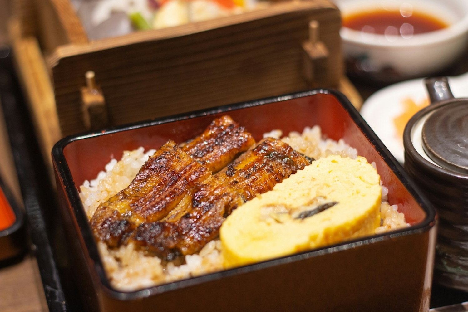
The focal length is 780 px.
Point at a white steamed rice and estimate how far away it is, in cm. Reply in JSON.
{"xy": [210, 256], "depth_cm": 29.5}
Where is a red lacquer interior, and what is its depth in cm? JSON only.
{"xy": [257, 124], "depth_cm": 36.3}
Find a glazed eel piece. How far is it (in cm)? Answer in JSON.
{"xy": [219, 199], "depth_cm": 30.9}
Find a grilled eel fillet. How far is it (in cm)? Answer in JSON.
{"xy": [188, 198], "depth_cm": 31.5}
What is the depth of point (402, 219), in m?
0.305
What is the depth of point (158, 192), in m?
0.317
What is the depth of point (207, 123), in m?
0.353
